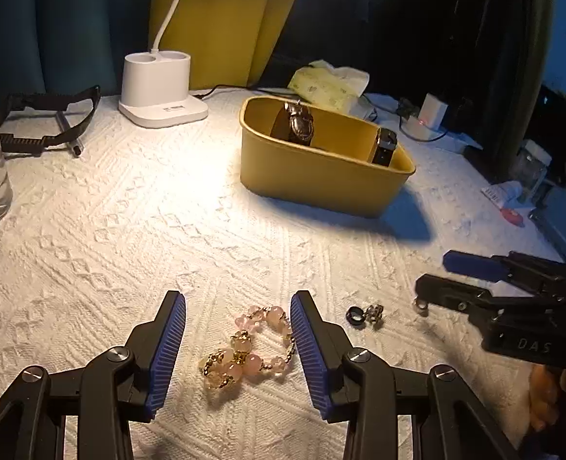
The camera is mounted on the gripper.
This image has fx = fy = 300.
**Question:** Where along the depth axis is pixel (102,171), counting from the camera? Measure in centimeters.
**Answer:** ~22.3 centimeters

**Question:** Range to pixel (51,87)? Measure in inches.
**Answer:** ~11.4 inches

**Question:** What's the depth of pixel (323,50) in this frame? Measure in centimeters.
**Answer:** ~58.4 centimeters

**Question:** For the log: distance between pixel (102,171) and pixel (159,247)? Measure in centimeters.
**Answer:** ~10.5 centimeters

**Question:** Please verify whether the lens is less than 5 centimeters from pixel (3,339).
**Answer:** nope

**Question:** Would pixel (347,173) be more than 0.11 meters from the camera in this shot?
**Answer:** yep

